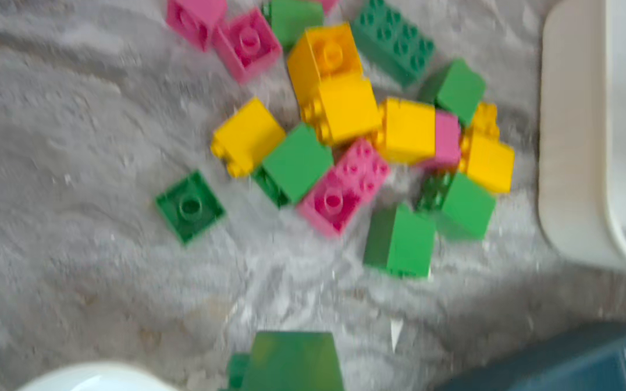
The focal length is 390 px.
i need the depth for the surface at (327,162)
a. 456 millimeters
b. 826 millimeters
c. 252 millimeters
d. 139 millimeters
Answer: c
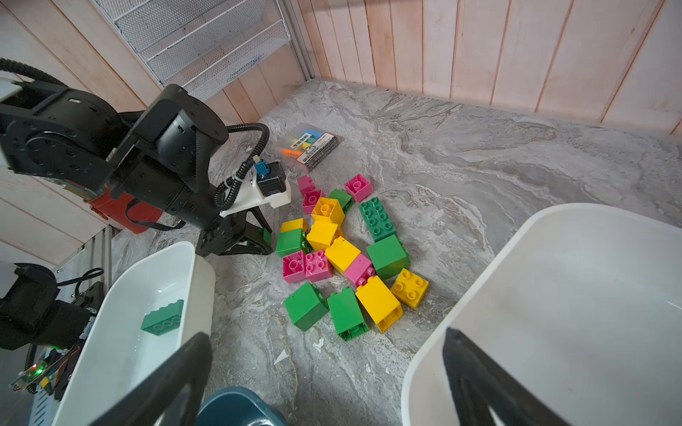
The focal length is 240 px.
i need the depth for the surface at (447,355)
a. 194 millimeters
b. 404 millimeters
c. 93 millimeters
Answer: c
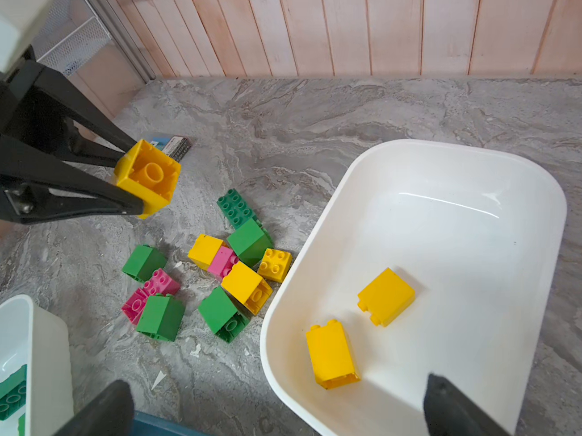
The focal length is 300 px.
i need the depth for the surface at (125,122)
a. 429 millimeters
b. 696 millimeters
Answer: b
